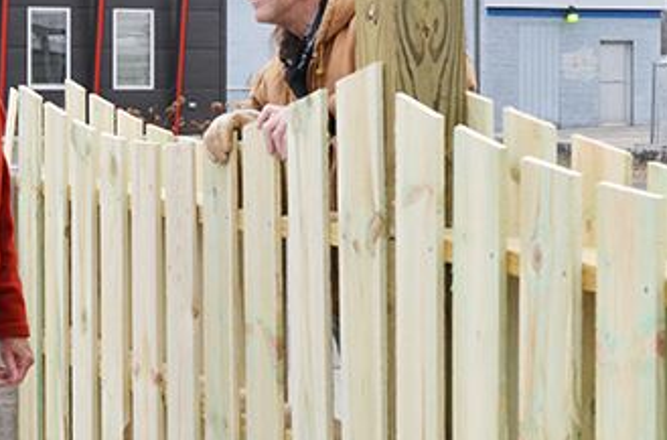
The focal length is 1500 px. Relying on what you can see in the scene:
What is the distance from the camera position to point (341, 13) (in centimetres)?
397

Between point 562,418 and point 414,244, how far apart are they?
0.59 m

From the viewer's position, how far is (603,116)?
48669mm

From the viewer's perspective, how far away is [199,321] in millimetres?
4161

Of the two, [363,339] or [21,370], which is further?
[21,370]

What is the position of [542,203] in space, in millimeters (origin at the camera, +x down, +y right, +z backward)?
(-28, 380, -2762)

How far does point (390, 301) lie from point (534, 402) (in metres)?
0.64

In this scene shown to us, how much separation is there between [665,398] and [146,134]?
245 centimetres

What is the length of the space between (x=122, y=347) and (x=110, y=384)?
15 cm

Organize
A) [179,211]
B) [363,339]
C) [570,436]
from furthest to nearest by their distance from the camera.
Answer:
[179,211] > [363,339] > [570,436]

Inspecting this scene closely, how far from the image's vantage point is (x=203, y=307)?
13.6 ft

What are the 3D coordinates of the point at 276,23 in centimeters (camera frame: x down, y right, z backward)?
(-54, -16, -417)

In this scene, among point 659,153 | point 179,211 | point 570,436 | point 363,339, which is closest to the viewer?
point 570,436

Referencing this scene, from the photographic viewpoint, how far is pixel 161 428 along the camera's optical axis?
176 inches

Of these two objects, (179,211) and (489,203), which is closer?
(489,203)

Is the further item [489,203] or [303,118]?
[303,118]

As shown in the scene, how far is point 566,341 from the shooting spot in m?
2.73

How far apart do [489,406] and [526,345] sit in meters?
0.20

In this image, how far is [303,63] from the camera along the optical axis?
4.15 m

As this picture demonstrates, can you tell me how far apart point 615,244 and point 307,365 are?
1.20 meters

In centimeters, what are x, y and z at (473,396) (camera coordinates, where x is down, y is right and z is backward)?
(36, 28, -303)

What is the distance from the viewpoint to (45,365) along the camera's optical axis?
205 inches

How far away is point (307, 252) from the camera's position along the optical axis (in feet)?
11.8
